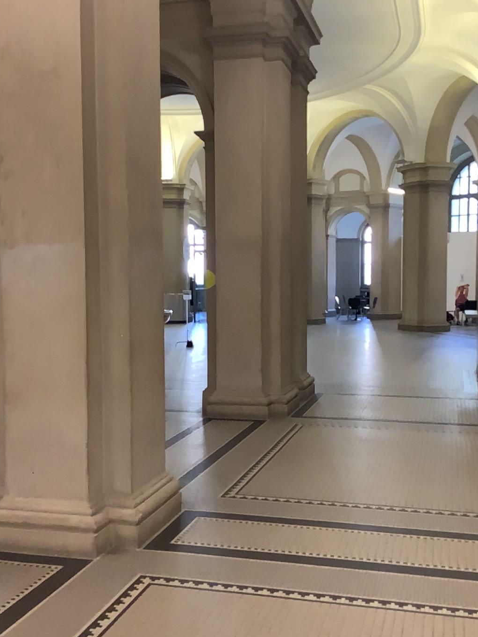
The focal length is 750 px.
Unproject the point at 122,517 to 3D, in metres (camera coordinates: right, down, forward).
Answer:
(-0.67, 1.15, 4.34)

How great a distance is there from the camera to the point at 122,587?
148 inches

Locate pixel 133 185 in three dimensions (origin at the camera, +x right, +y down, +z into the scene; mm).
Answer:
(-606, -766, 4301)

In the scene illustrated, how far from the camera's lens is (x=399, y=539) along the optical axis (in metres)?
4.40

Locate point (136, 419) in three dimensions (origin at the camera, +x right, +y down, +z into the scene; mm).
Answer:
(-606, 601, 4452)

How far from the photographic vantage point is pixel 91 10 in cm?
425

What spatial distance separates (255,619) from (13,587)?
1.27m

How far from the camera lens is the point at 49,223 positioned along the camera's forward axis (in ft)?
14.0

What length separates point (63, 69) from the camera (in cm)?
420

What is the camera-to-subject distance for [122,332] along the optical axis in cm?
435

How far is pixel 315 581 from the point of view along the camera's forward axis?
12.5 ft

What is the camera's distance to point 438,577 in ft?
12.6

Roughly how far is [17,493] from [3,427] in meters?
0.40

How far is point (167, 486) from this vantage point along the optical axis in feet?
15.4
